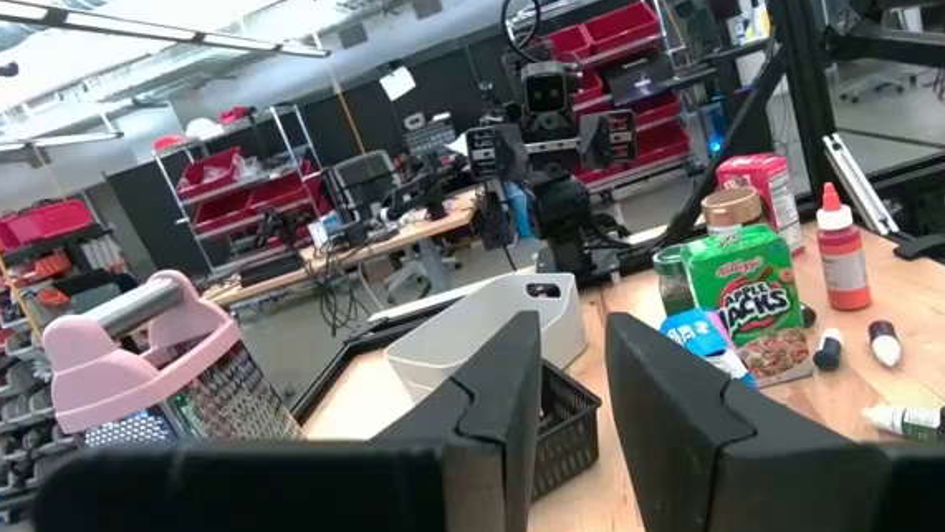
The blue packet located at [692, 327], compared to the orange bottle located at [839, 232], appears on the left side in the image.
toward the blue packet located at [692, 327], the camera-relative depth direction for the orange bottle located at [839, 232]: closer
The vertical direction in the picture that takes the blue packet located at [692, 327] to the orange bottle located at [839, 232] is up.
